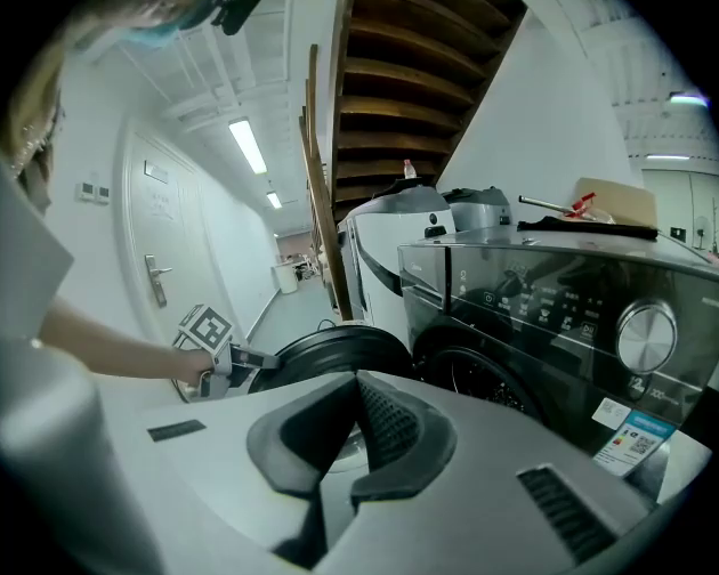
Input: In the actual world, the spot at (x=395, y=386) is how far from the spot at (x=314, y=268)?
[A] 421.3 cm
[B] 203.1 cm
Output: [A]
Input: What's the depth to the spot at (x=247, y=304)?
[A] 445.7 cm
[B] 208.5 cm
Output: [B]
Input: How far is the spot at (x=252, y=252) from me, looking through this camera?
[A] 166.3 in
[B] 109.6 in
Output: [B]
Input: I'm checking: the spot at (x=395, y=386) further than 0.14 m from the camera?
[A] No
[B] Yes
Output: [A]
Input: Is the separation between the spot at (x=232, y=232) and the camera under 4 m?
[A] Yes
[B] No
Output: [A]
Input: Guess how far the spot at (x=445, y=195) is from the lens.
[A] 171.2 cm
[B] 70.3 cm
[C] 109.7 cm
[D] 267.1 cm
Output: [C]
